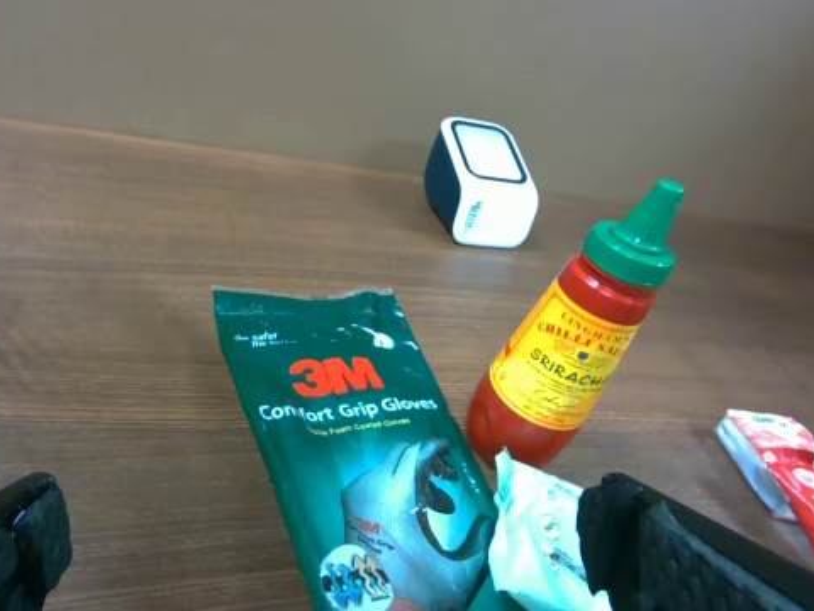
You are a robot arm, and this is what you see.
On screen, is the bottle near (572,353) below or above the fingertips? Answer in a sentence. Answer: In the picture, the bottle near (572,353) is above the fingertips.
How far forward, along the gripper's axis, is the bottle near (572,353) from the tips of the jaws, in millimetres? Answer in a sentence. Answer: Measured along the approach axis, the fingertips are short of the bottle near (572,353) by 173 millimetres.
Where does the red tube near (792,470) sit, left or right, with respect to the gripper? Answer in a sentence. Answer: The lateral correction needed for the red tube near (792,470) is to the right.
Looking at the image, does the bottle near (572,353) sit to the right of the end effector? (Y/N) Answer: Y
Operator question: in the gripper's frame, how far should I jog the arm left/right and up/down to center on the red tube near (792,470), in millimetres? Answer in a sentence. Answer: The sideways and vertical offset from the gripper's axis to the red tube near (792,470) is 298 millimetres to the right and 178 millimetres down.
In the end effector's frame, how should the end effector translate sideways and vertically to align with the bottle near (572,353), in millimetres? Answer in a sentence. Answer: To line the gripper up with the bottle near (572,353) in its own frame, it should move 124 millimetres to the right and 74 millimetres down.
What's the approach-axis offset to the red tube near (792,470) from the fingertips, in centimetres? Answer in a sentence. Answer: Moving straight along its axis, the tool tip reaches the level of the red tube near (792,470) after 19.9 centimetres.
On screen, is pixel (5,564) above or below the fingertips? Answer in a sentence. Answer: In the camera image, pixel (5,564) is below the fingertips.
